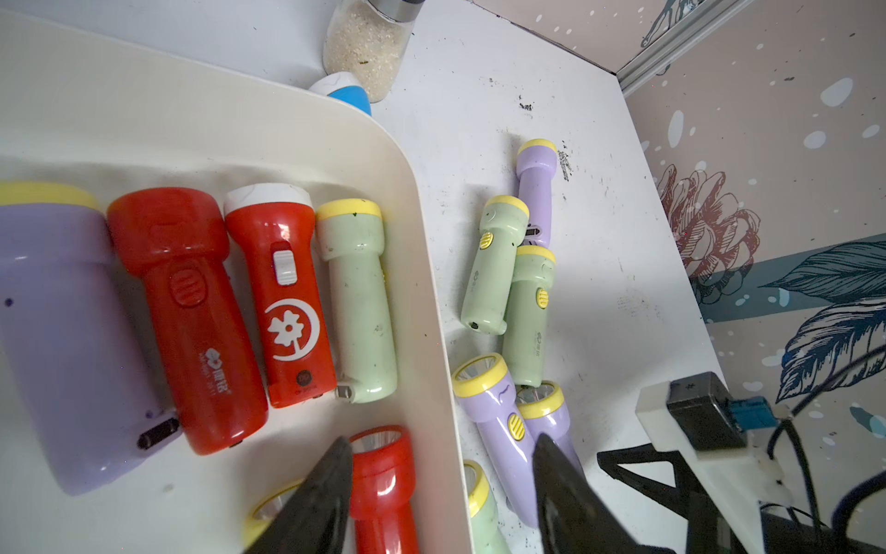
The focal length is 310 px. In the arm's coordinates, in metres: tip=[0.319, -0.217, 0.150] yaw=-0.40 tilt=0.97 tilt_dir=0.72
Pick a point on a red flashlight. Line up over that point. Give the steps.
Red flashlight: pixel (167, 225)
Where the gripper would land: (331, 422)
Offset right in the picture ≈ -0.097 m
Offset up in the picture ≈ 0.085 m
Picture right, in the arm's axes = (cos(yaw), sin(yaw)) = (cos(-0.40), sin(-0.40)) = (0.921, -0.389)
Picture up, in the arm's axes = (-sin(yaw), cos(yaw)) = (0.389, 0.921)
Move = offset right × picture right + offset up × picture up = -0.097 × (0.921, -0.389) + 0.085 × (0.389, 0.921) = (-0.056, 0.116) m
New position = tip + move = (0.319, -0.217) + (-0.056, 0.116) = (0.263, -0.101) m
Distance to move = √((-0.056)² + 0.116²) = 0.129 m
Lined up already (within 0.02 m)? 0.129 ≥ 0.02, so no
